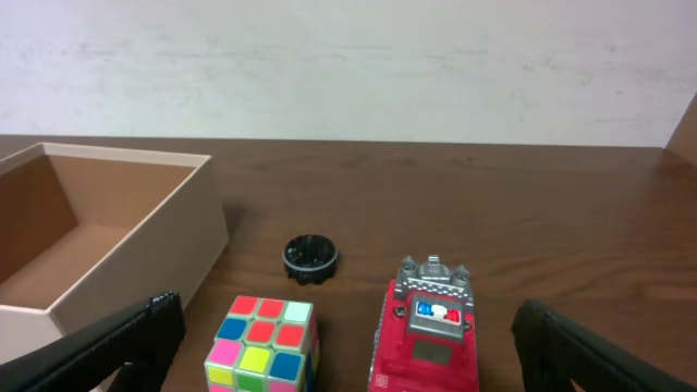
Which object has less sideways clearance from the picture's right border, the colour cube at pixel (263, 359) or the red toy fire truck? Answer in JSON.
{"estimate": "the red toy fire truck"}
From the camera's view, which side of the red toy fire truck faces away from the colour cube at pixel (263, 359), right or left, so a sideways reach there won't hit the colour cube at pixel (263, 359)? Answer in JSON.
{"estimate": "right"}
